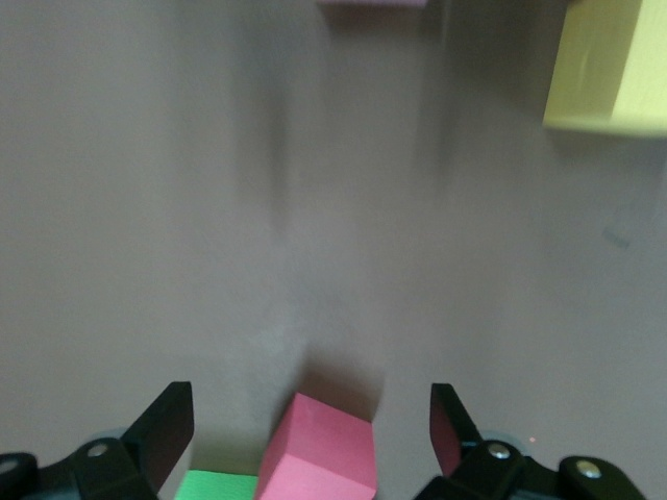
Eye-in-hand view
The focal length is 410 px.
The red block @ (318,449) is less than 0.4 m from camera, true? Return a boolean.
true

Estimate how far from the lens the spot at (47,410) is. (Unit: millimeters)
roughly 286 mm

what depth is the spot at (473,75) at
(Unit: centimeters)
roughly 22 cm

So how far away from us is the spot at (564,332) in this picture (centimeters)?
roughly 27 cm

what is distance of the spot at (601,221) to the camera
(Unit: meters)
roughly 0.24 m

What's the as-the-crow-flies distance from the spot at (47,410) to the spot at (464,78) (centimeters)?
roughly 35 cm

